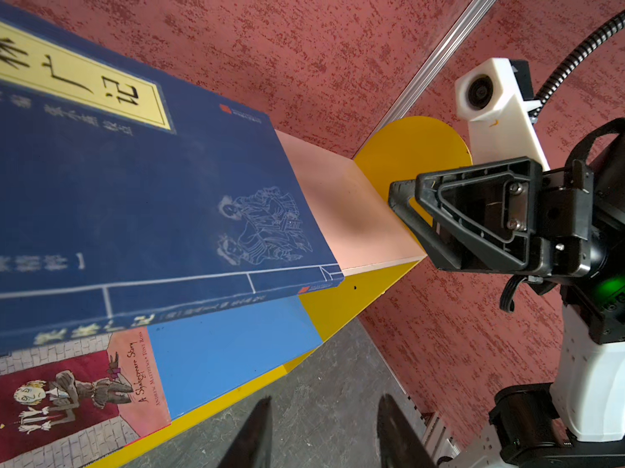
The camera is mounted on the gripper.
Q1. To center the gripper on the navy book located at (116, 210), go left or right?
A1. left

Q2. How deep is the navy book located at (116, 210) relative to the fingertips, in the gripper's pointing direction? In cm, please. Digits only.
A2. 4.8

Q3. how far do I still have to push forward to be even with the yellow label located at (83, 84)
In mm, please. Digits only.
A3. 93

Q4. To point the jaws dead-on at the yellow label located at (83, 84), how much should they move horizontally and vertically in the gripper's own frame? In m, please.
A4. 0.113 to the left, 0.093 up

